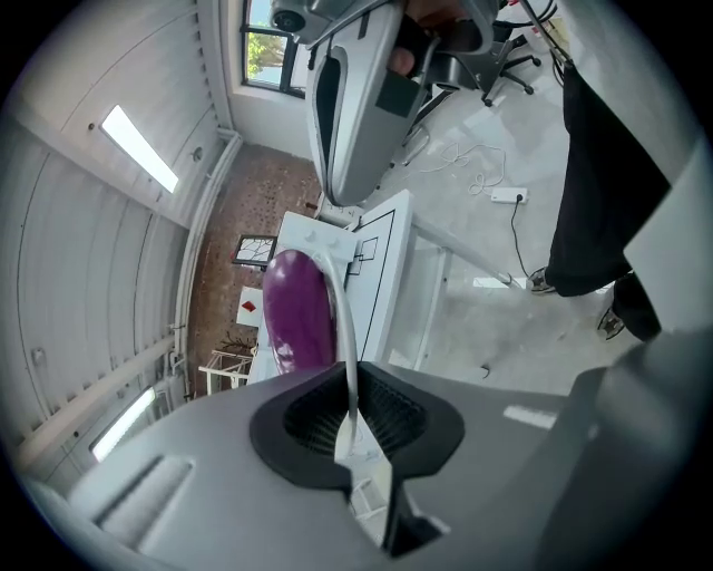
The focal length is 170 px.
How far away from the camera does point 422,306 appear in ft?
1.618

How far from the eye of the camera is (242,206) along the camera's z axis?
8.027 feet

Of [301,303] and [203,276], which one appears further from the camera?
[203,276]

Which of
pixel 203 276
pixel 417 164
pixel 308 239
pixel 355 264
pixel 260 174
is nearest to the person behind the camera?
pixel 308 239

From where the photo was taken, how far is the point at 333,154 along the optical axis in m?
0.076

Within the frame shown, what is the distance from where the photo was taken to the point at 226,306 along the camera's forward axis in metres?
2.330

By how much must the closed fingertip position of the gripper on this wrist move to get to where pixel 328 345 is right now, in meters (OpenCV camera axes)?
(-0.029, -0.006, 0.015)

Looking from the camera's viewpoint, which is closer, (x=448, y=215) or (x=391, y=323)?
(x=391, y=323)

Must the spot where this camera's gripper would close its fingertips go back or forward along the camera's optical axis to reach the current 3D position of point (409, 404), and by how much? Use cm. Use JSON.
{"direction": "back", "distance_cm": 5.0}

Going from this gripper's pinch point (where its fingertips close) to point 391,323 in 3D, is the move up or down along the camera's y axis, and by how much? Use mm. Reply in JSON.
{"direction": "down", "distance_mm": 37}

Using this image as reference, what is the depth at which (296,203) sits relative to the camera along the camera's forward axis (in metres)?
2.829

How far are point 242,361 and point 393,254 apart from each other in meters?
2.913

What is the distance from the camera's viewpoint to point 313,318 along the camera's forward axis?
4.82 inches

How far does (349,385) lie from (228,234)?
321.5 cm

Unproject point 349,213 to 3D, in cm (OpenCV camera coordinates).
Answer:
(-10.2, -118.8, 271.4)

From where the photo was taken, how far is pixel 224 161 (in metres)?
2.012

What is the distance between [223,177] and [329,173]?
356.6 cm

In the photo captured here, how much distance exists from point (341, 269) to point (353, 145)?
49.6 centimetres

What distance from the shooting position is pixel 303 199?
9.426ft

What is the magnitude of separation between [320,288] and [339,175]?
0.267ft

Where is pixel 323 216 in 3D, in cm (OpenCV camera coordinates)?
(-51.4, -109.0, 260.4)

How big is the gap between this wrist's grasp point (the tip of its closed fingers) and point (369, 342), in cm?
29.0

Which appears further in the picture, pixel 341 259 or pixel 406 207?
pixel 341 259

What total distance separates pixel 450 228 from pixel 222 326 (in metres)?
3.278

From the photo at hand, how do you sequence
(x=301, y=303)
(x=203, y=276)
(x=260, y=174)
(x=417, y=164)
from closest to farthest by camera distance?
(x=301, y=303), (x=417, y=164), (x=203, y=276), (x=260, y=174)

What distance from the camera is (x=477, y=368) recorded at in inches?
29.23

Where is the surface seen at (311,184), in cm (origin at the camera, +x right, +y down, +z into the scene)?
(-84.7, -192.0, 292.3)
